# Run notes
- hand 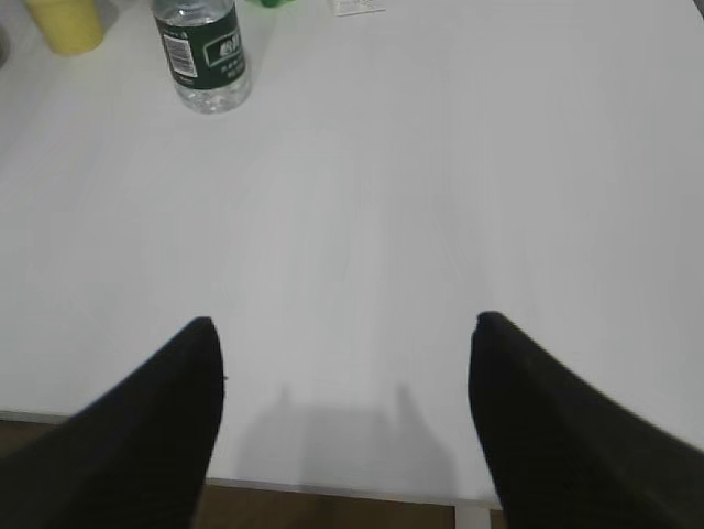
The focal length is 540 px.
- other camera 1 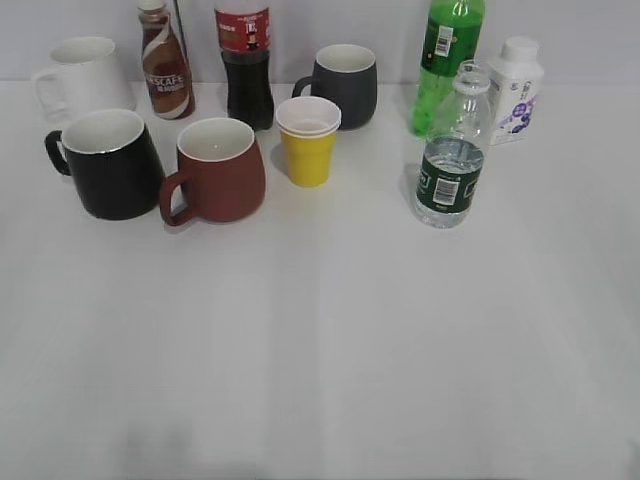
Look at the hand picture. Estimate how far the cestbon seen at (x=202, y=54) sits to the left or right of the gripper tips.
Left by 98 mm

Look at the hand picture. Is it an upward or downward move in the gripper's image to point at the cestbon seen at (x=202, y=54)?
Up

